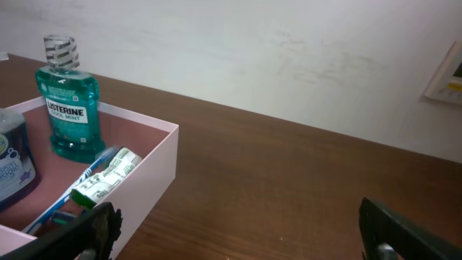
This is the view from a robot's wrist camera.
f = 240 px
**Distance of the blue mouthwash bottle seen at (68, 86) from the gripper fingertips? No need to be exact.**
292 mm

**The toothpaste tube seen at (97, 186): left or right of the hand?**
Left

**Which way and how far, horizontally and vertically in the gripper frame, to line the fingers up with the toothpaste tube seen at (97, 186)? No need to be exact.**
Left: 153 mm, down: 100 mm

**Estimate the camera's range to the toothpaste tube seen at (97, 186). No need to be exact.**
268 mm

